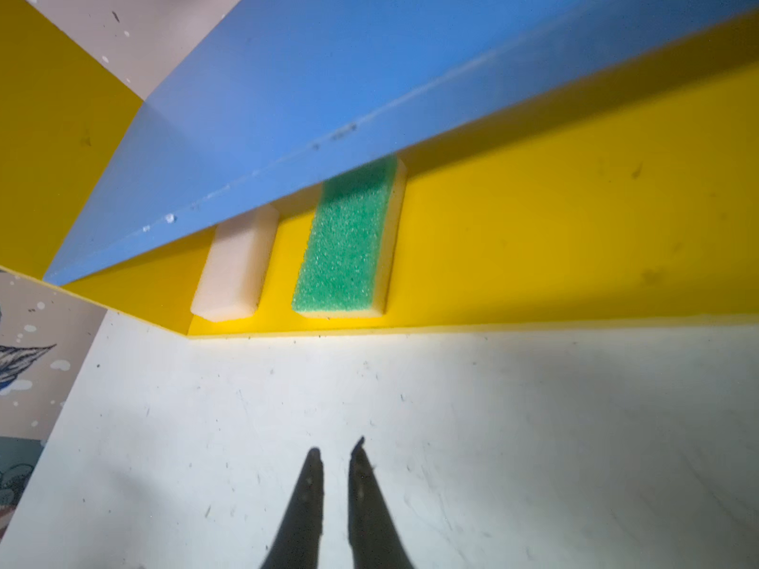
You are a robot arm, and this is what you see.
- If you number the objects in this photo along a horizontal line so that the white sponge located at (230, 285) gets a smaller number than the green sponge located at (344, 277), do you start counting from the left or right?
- Left.
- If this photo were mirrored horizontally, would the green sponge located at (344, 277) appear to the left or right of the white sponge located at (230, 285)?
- Left.
